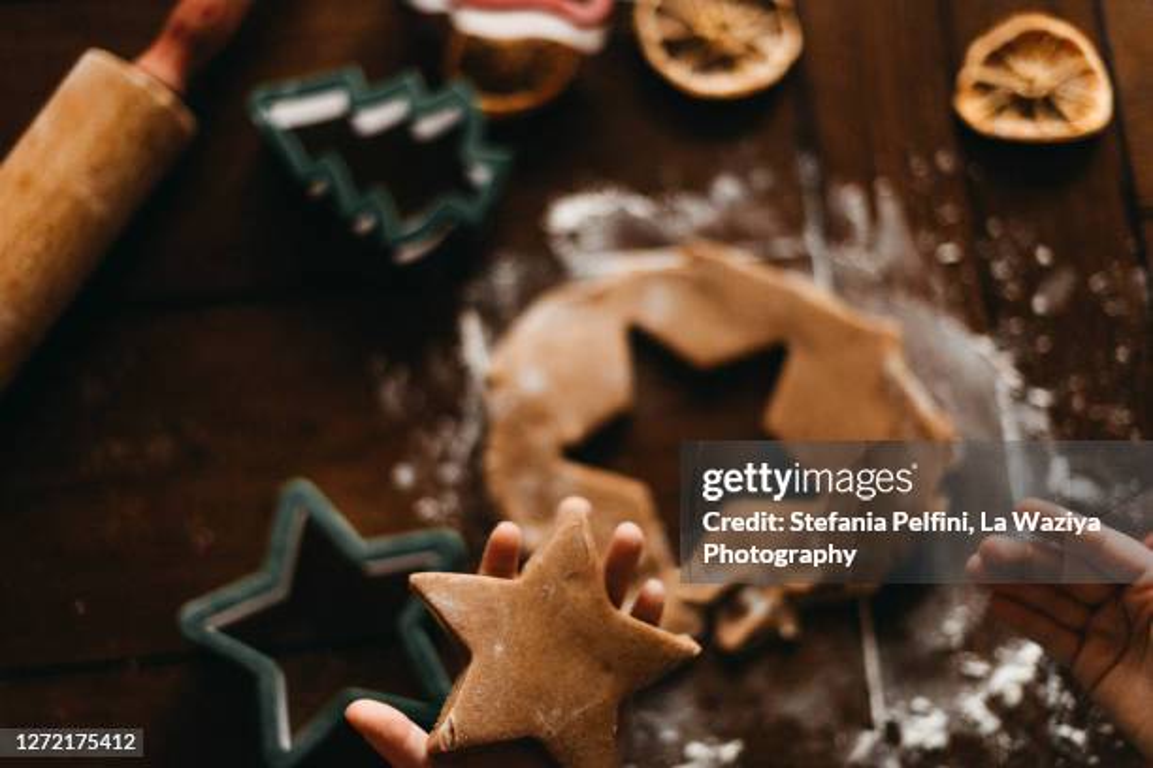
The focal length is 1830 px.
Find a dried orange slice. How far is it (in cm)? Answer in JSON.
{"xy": [1035, 81], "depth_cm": 62.8}
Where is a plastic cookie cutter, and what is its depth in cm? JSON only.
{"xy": [387, 155], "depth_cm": 63.6}
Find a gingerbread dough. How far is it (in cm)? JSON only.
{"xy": [707, 334], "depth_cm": 63.1}
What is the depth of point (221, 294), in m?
0.634
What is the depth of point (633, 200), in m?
0.645
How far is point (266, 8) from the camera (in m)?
0.643
